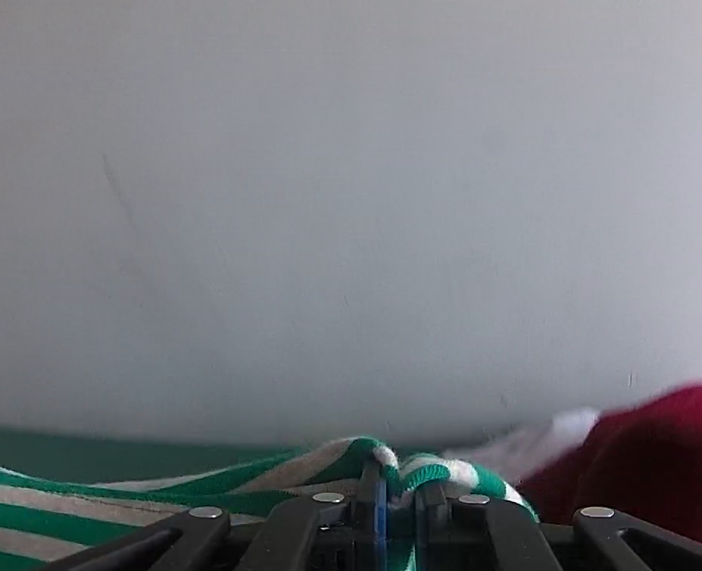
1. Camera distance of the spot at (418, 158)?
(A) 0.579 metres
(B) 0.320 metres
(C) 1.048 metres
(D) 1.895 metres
B
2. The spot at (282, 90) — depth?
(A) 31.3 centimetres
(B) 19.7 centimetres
A
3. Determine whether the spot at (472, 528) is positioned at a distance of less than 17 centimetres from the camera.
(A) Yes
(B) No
A
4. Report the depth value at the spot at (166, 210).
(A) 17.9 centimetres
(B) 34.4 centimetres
B
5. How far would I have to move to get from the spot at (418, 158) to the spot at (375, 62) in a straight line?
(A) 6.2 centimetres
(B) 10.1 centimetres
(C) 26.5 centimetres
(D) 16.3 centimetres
A
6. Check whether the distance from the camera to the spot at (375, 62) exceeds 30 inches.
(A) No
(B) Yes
A
